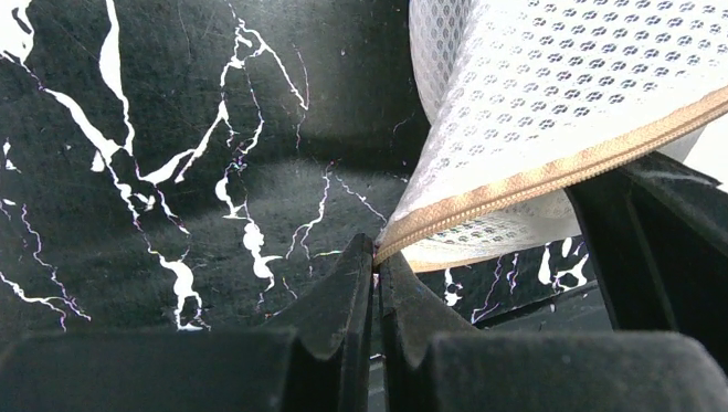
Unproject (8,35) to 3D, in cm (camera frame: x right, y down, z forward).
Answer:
(-11.2, -5.4, 15.2)

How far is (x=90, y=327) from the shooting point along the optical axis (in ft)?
0.66

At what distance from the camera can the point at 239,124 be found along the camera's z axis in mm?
187

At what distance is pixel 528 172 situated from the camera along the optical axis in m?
0.10

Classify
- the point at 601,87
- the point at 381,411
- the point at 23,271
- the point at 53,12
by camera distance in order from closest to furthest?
the point at 601,87, the point at 53,12, the point at 23,271, the point at 381,411

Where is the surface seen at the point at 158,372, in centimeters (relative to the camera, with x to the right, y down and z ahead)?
(-1.4, 1.1, 3.3)

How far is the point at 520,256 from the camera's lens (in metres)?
0.27

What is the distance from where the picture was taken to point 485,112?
0.11m

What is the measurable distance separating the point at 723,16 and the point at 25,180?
21.1cm

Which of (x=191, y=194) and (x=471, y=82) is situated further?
(x=191, y=194)

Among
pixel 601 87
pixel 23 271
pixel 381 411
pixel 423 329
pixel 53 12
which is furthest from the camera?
pixel 381 411

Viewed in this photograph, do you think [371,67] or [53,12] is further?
[371,67]

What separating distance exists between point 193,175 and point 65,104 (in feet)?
0.16

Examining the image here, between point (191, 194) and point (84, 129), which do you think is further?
point (191, 194)

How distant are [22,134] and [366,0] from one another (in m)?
0.13

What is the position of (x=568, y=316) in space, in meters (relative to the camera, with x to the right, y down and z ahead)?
(0.136, 0.073, 0.313)

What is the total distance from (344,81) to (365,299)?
4.63 inches

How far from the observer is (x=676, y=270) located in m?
0.12

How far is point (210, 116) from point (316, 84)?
0.04 meters

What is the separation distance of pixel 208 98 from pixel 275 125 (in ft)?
0.09

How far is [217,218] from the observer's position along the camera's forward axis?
0.658 feet

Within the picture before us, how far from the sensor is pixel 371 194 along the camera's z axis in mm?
221

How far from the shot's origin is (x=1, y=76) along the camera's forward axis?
0.511 ft
